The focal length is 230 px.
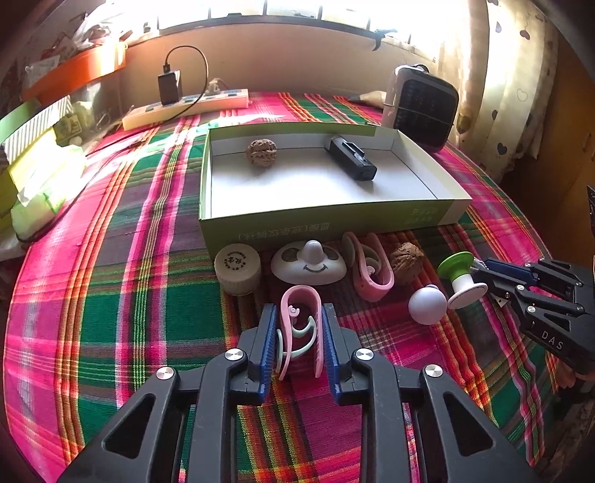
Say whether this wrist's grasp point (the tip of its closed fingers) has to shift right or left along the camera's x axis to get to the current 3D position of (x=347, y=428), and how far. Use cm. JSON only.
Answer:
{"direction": "right", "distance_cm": 2.6}

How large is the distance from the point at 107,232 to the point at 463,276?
0.955 feet

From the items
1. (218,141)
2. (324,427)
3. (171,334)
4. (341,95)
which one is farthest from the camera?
(341,95)

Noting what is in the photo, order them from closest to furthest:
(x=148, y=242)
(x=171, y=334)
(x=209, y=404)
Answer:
1. (x=209, y=404)
2. (x=171, y=334)
3. (x=148, y=242)

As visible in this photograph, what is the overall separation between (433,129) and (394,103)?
0.075 metres

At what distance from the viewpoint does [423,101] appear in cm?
24.4

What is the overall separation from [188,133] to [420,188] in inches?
12.66

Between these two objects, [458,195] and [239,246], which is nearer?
[239,246]

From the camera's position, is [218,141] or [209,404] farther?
[218,141]

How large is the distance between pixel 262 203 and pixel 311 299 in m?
0.097

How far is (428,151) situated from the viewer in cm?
30.6

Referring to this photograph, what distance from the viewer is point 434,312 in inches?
4.68

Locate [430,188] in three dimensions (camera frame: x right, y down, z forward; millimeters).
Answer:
(158, -75, 231)

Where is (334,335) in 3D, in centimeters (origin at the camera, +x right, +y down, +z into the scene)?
(1.6, 3.5, 9.0)

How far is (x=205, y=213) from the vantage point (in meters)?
0.139

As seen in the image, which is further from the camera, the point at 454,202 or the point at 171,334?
the point at 454,202

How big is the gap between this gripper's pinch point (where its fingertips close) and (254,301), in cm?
2.6

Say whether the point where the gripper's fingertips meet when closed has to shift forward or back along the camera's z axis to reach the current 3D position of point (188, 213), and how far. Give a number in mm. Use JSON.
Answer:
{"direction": "forward", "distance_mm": 43}

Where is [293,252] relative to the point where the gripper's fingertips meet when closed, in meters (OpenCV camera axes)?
(-0.002, -0.035, 0.004)

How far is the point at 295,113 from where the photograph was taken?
0.352 metres

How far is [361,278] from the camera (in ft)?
0.443

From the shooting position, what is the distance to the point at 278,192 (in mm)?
196

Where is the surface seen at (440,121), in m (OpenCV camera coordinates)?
(0.219, -0.201, 0.259)

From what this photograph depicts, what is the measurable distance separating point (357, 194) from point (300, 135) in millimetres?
99

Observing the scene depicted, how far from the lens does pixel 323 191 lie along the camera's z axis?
20.3 cm

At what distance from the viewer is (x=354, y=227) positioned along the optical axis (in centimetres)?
15.8

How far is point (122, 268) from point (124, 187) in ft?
0.388
